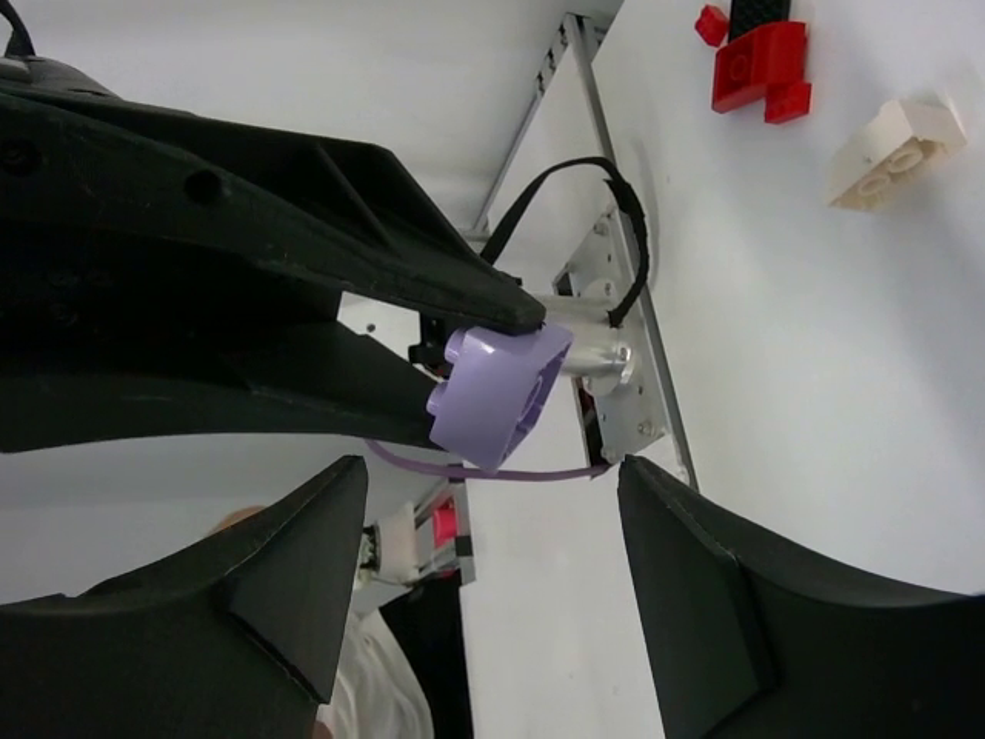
[INFO] the small red plastic brick at (788, 103) ahead of fingertips along the gripper's pointing direction: 24.2 cm
[INFO] the small red plastic brick at (788, 103) offset left or right of the gripper: 16.0 cm right
